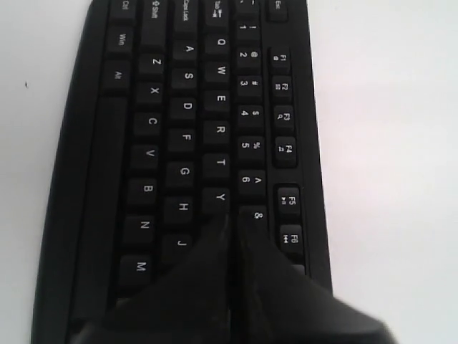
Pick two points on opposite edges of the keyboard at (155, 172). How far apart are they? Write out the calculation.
Real size ≈ 14.3 cm
Endpoints: (54, 172), (320, 172)
Apparent size = 320 - 54 = 266 px
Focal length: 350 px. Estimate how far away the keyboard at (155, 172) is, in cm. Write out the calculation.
Distance from the camera = focal length × real size / apparent size = 350 × 14.3 / 266 = 18.8 cm
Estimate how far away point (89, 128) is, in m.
0.196
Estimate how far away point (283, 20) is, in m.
0.220
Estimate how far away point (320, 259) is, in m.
0.176
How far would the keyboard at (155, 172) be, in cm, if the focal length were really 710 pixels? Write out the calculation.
Distance from the camera = focal length × real size / apparent size = 710 × 14.3 / 266 = 38.2 cm
